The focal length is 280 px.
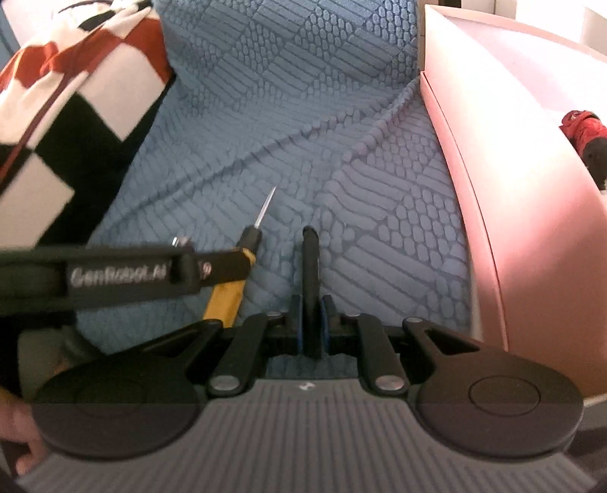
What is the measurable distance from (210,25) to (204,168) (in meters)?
0.224

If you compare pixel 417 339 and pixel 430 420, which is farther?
pixel 417 339

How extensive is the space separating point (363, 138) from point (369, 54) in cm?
13.6

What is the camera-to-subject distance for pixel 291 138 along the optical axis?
0.272 metres

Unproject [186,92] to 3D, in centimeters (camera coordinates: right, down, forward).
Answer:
(-18.6, -22.7, 35.7)

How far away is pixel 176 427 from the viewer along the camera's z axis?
0.131 ft

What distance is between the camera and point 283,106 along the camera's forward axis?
315 mm

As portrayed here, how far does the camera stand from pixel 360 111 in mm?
282

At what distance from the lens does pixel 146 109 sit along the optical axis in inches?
12.75

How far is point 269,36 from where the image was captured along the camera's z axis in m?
0.294

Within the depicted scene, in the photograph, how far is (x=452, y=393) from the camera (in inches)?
1.92

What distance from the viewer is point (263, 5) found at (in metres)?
0.254

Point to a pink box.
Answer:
(505, 190)

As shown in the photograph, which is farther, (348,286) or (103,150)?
(103,150)

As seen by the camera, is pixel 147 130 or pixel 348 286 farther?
pixel 147 130

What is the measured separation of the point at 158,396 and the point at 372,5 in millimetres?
370

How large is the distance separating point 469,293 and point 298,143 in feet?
0.689

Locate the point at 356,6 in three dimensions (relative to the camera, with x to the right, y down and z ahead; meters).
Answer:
(0.056, -0.273, 0.236)
